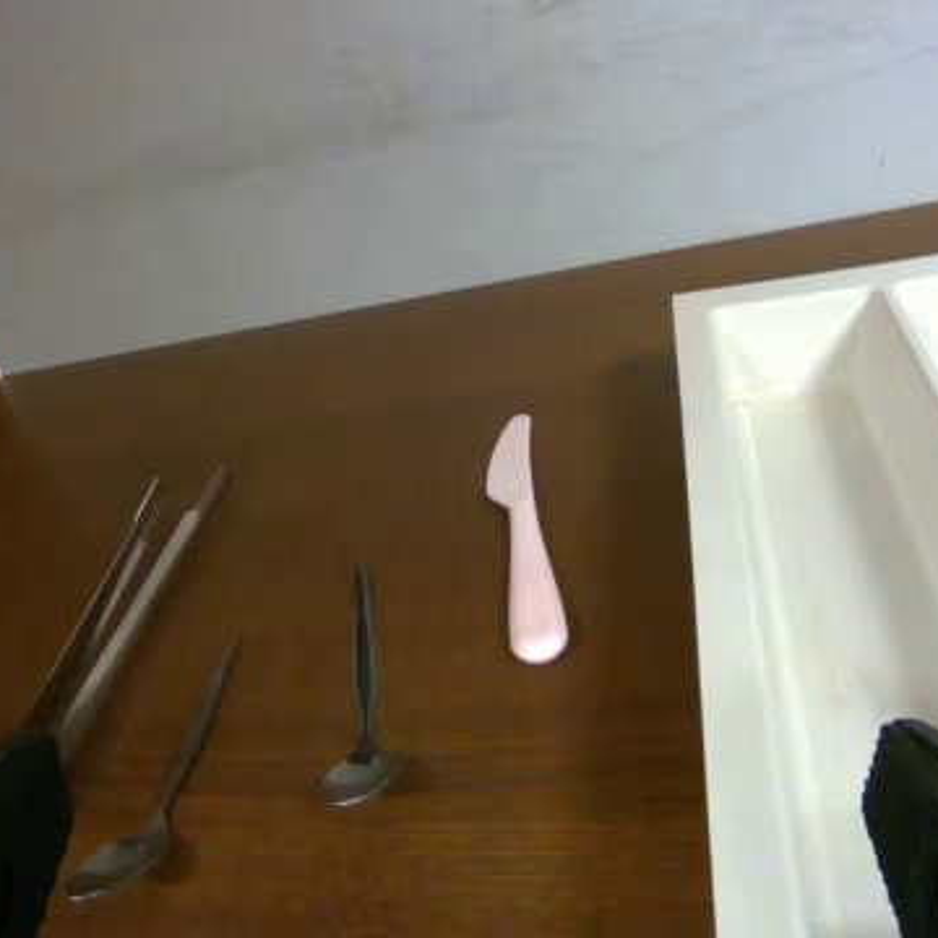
To grasp the pale plastic knife, the jaws have to slide right.
Along the gripper's pointing direction, the pale plastic knife lies ahead of the fingertips by 18.9 cm.
